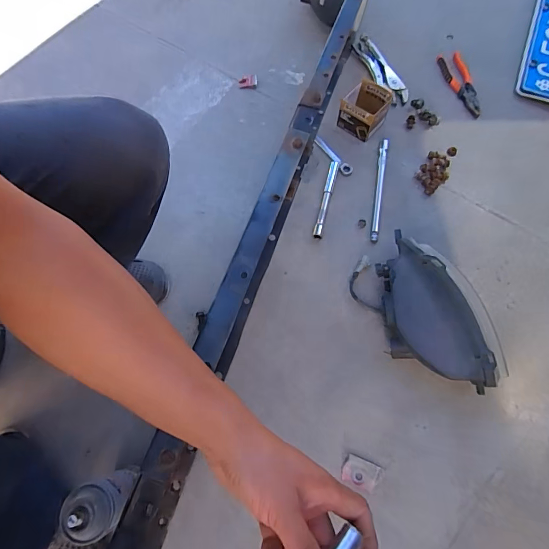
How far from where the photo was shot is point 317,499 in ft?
0.980

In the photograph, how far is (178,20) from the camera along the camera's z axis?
0.970 metres

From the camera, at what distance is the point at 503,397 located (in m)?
0.658

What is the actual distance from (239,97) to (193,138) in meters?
0.165

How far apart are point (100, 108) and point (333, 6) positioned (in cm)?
78.2

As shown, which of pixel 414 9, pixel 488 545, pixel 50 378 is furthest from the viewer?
pixel 414 9

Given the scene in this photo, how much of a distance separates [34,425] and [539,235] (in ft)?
3.302

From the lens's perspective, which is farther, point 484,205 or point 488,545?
point 484,205

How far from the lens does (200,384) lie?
296 millimetres

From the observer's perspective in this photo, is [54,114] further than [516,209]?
No

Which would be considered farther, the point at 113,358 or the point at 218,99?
the point at 218,99

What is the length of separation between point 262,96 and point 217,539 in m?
0.894

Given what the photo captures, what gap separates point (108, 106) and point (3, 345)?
54.6cm

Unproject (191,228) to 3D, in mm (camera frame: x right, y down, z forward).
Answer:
(-171, -95, 761)

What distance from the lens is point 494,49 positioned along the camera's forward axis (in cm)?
91.4

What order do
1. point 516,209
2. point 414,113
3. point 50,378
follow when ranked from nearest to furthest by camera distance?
point 50,378 < point 516,209 < point 414,113

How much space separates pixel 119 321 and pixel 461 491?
0.607 metres

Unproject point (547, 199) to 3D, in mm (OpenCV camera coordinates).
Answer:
(570, -159, 788)

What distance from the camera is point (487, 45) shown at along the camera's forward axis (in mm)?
929

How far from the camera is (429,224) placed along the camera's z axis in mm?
769

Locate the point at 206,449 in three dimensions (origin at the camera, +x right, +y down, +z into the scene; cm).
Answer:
(-5.4, 13.8, 30.3)

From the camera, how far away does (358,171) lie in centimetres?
82.0

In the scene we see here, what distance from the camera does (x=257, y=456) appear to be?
11.52 inches
